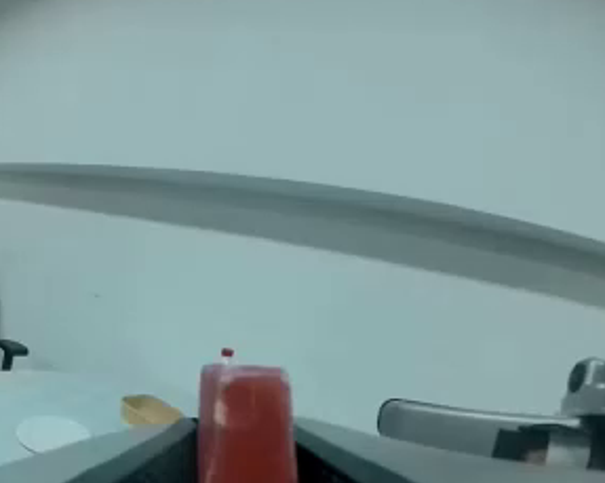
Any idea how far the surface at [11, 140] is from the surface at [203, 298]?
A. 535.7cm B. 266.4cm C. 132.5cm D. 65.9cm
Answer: C.
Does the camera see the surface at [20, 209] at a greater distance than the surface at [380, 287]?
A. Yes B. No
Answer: A.
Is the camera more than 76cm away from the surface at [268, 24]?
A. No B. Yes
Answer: B.
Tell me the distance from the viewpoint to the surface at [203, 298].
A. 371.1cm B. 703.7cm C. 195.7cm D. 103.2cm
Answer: D.
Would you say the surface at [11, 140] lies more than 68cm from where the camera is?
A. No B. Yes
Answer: B.
